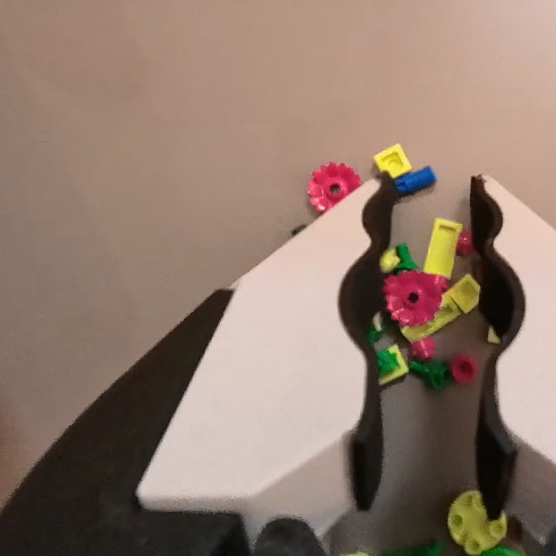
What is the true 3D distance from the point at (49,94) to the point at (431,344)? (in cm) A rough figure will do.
13 centimetres.
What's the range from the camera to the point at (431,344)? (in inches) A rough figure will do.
6 inches.
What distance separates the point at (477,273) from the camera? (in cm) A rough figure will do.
15 centimetres.
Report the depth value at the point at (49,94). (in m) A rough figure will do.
0.18 metres.
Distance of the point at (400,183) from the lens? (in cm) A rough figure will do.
15 centimetres.
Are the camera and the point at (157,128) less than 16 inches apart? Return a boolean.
True
